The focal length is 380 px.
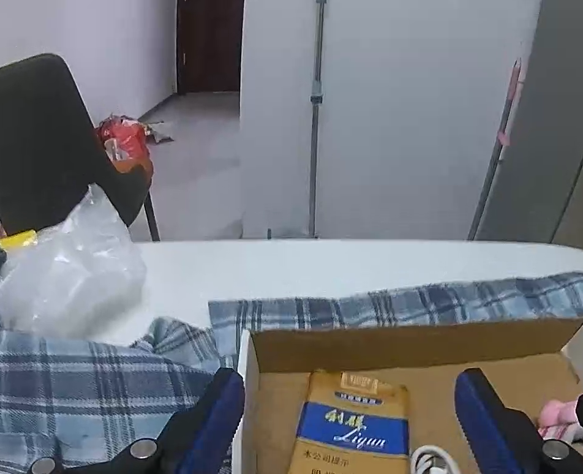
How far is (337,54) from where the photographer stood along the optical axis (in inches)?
43.26

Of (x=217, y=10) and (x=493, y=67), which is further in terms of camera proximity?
(x=217, y=10)

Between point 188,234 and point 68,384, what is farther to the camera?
point 188,234

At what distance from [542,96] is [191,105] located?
3.20 metres

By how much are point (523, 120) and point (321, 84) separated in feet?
2.29

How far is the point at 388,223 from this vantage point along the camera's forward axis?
141.9 cm

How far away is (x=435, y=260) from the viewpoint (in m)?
0.33

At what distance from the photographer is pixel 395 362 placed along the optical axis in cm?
21.5

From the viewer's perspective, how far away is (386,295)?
0.933 ft

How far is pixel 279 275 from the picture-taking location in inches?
12.11

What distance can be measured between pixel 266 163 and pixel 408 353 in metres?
1.17

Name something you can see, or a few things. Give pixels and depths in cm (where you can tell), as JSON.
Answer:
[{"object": "dark chair", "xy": [38, 137]}, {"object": "clear plastic bag", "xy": [68, 278]}, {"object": "shallow cardboard box", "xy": [411, 345], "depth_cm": 20.8}, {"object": "gold cigarette pack", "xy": [350, 443], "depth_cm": 15.1}, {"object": "blue plaid shirt", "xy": [43, 394], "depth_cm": 15.4}]

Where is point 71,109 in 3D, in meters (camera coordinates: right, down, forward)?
(-0.468, -0.273, 0.659)

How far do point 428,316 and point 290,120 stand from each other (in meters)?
1.07

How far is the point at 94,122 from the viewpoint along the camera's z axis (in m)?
2.33

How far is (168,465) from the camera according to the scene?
0.212ft

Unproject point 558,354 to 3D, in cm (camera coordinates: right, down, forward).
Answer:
(20.1, 8.7, 22.2)

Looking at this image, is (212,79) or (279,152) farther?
(212,79)
